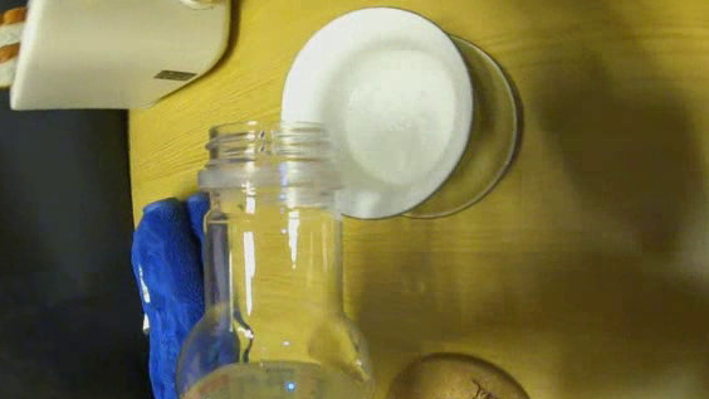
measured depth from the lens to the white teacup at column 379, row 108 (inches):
7.1
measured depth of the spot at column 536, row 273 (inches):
6.7
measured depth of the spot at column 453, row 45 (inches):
5.3
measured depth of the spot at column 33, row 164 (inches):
13.8
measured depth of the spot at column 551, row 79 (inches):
6.4
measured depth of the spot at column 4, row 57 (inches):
7.8
